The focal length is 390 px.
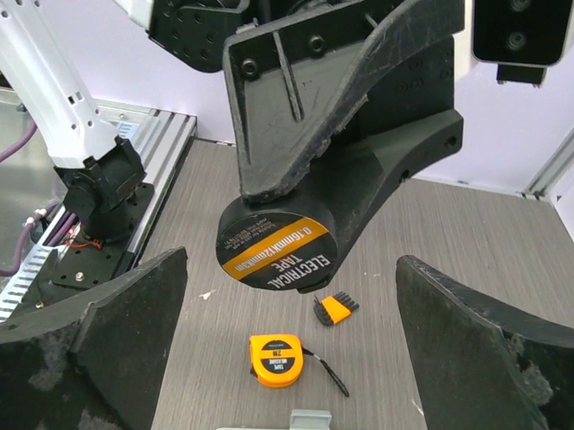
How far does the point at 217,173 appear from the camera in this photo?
2.212 feet

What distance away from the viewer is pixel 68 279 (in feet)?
1.597

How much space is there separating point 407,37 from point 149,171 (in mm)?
566

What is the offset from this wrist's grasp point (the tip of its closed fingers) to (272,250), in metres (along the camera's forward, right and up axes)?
(-0.015, -0.006, 0.005)

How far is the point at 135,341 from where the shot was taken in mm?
105

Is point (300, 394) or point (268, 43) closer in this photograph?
point (268, 43)

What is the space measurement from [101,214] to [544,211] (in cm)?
77.1

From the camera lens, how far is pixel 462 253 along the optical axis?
62.5cm

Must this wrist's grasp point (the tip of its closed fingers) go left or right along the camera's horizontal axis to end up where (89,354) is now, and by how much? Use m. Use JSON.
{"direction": "left", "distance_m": 0.042}

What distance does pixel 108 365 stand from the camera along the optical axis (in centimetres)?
9.0

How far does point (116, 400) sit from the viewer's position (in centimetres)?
9.4

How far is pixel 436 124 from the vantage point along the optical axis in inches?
7.57

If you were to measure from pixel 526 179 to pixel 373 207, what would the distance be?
0.787m

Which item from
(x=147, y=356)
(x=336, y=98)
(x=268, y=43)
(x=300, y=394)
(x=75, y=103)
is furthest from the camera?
(x=300, y=394)

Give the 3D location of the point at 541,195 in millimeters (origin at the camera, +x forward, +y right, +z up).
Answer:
(788, 530, 40)

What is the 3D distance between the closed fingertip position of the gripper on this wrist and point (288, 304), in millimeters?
383

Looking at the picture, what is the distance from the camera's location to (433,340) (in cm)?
10.7

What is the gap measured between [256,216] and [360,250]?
495mm

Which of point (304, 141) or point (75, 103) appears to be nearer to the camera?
point (304, 141)

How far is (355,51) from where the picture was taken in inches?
6.31

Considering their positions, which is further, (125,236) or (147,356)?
(125,236)

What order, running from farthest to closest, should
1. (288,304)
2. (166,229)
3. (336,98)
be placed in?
(166,229), (288,304), (336,98)

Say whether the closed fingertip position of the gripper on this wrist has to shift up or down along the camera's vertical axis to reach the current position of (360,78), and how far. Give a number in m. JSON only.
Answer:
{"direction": "up", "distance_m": 0.067}

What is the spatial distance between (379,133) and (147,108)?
2.215 feet

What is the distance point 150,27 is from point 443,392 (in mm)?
280

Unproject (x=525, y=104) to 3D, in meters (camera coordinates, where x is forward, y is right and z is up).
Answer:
(0.680, 0.427, 0.199)

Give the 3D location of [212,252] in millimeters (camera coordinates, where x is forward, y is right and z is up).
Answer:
(559, -107, -53)
